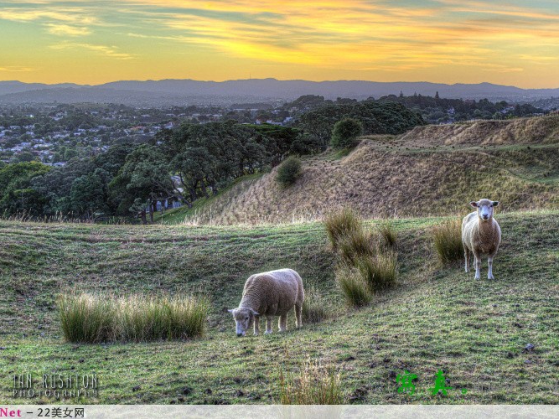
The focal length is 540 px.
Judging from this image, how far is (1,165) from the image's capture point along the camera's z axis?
69833 millimetres

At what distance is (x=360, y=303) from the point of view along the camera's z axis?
1038 centimetres

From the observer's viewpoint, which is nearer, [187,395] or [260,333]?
[187,395]

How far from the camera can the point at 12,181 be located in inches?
2274

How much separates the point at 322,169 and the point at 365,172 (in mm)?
7224

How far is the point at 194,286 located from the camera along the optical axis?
13.0 metres

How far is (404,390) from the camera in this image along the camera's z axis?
17.7ft

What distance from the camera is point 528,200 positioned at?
33.7 meters

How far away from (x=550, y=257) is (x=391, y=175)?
36.5 metres

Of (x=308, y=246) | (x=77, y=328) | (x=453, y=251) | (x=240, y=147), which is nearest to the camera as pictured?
(x=77, y=328)

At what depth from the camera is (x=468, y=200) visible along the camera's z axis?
37.6 meters

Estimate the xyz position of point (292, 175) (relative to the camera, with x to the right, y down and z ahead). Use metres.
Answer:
(1.31, -3.52, 55.77)

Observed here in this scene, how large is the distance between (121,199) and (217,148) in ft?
46.6

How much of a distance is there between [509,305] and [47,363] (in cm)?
699

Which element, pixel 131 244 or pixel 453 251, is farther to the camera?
pixel 131 244

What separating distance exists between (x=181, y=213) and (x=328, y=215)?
44234mm

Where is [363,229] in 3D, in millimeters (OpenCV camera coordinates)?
(2325, 546, 14868)

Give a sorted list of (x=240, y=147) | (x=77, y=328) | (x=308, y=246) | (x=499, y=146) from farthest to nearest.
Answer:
(x=240, y=147)
(x=499, y=146)
(x=308, y=246)
(x=77, y=328)

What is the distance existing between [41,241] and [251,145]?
51525 mm

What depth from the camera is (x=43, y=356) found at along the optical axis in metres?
7.43

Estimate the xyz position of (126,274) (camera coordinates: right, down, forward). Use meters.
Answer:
(-3.83, 1.63, 13.62)

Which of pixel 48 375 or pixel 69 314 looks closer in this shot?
pixel 48 375

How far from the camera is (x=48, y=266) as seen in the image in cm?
1378
